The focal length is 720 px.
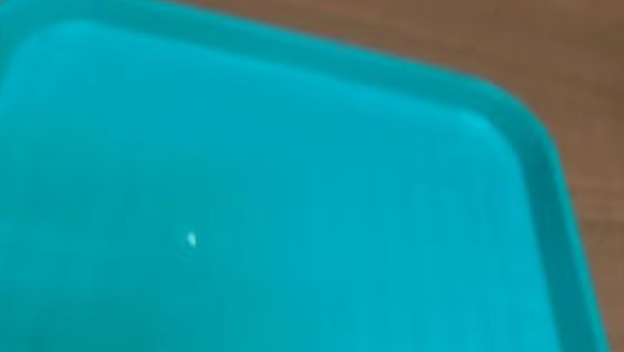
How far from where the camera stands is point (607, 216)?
0.399m

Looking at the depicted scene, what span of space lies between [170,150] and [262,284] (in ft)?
0.259

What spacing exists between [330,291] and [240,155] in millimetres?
81

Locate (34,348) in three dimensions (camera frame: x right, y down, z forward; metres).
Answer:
(-0.100, 0.062, 0.260)

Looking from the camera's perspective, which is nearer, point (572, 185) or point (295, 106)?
point (295, 106)

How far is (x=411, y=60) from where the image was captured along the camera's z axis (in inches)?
16.05

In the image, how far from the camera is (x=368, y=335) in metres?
0.304

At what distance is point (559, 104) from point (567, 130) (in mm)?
23

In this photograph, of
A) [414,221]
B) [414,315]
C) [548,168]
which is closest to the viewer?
[414,315]

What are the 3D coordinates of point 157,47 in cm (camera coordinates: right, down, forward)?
(-8.0, -6.6, 37.3)

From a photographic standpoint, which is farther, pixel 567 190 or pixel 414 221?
pixel 567 190

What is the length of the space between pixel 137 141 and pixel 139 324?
92 millimetres

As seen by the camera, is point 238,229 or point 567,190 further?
point 567,190

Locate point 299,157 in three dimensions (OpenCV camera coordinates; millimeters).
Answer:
(-6, -9, 355)

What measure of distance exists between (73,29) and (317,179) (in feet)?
0.471

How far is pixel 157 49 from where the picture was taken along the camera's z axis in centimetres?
37.2

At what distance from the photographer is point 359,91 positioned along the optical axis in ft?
1.303

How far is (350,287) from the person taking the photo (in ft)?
1.039

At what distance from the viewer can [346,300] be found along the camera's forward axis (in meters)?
0.312

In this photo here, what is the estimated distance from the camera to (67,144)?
0.320m

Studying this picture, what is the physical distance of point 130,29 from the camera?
1.223ft

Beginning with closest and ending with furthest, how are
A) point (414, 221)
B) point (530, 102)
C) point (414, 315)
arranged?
1. point (414, 315)
2. point (414, 221)
3. point (530, 102)
